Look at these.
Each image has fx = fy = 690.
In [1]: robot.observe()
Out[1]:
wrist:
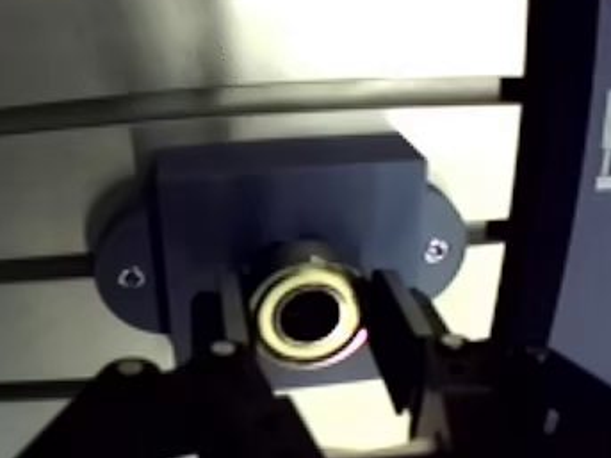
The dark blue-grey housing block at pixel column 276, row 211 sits 7 in from the camera.
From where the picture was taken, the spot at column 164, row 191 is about 7 in away.
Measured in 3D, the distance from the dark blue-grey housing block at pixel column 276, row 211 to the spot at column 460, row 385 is 3 in.
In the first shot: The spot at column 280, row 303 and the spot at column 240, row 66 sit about 3 in from each other.
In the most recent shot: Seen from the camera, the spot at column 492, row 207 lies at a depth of 9 in.
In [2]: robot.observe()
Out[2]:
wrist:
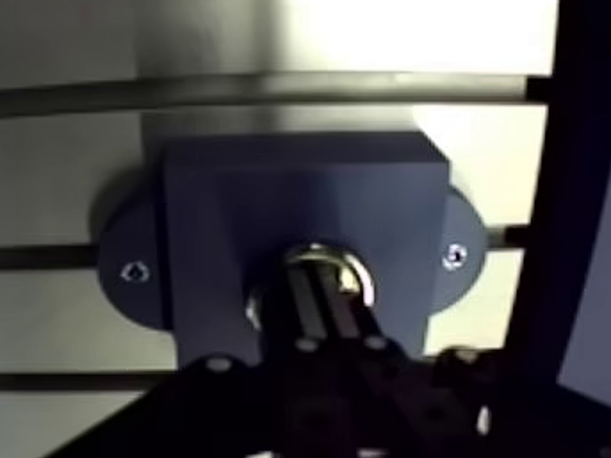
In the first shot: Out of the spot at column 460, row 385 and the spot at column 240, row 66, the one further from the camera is the spot at column 240, row 66.
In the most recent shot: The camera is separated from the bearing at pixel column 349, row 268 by 7 in.
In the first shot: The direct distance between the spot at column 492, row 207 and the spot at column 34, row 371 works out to 7 in.
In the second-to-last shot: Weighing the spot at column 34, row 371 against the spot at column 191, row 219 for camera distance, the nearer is the spot at column 191, row 219.
